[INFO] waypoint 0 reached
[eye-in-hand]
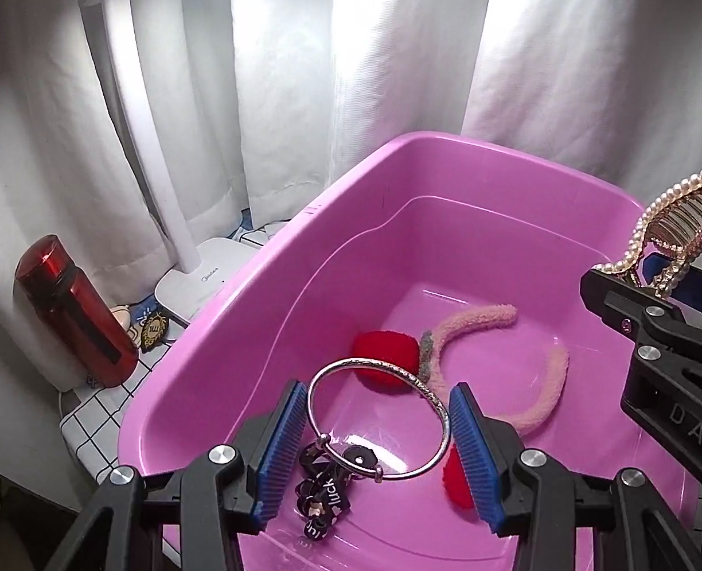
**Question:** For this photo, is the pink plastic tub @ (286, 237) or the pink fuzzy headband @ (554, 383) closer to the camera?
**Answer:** The pink plastic tub

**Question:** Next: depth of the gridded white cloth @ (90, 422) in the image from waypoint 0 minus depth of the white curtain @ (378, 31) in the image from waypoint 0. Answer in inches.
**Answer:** 3.3 in

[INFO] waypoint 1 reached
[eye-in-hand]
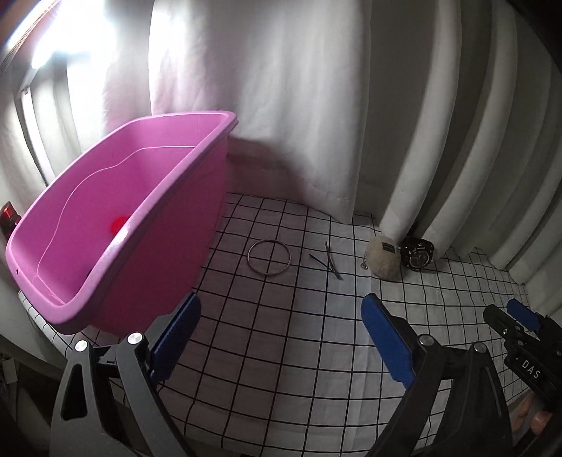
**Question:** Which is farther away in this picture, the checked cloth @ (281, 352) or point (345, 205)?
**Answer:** Point (345, 205)

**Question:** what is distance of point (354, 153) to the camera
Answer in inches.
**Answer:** 11.3 in

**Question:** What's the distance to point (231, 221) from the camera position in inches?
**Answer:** 15.6 in

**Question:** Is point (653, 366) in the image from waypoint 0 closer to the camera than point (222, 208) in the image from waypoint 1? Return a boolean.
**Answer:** True

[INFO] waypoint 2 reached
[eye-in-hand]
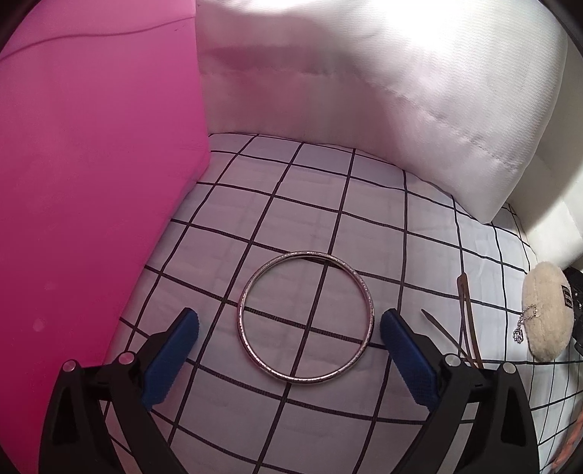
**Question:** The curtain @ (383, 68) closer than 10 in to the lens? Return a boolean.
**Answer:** True

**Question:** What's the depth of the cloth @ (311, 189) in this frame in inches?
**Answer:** 6.4 in

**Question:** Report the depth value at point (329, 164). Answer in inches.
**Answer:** 7.1 in

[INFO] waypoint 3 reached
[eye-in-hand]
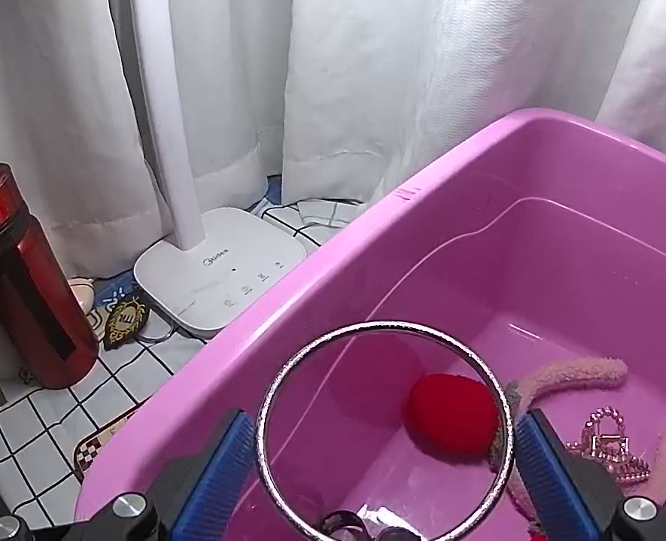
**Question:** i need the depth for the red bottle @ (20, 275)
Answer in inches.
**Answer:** 10.6 in

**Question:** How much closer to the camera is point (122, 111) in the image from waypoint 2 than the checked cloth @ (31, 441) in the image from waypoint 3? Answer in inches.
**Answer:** 8.8 in

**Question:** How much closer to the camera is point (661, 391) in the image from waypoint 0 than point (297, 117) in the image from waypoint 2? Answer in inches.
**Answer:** 5.2 in

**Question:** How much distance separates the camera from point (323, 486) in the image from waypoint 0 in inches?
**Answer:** 9.6 in

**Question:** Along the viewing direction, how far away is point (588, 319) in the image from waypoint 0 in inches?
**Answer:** 11.4 in

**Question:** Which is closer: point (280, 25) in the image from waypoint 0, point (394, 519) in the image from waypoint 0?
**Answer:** Point (394, 519) in the image from waypoint 0

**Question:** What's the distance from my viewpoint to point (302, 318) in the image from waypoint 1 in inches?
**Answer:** 11.2 in

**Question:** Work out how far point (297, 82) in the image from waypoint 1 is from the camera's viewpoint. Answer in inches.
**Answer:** 11.3 in

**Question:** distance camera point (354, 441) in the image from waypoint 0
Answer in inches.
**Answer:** 11.5 in

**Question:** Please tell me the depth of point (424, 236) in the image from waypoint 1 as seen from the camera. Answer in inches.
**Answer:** 13.8 in

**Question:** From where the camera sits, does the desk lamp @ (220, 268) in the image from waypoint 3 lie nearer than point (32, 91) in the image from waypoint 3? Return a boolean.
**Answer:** False

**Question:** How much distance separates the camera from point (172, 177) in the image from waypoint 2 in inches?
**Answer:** 5.3 in

